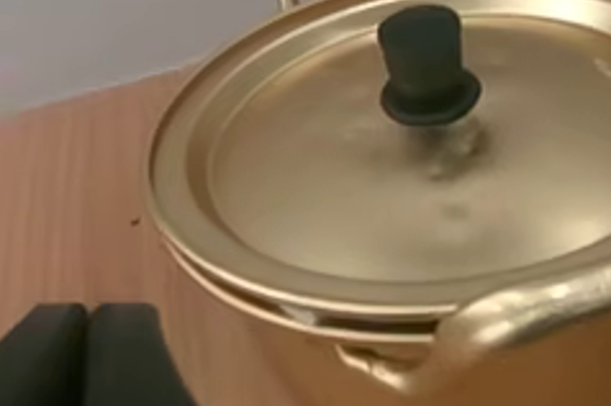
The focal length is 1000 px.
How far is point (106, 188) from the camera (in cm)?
42.9
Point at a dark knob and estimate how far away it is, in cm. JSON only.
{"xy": [430, 91], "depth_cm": 27.2}
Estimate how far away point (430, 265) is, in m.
0.235
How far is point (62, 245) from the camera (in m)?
0.401
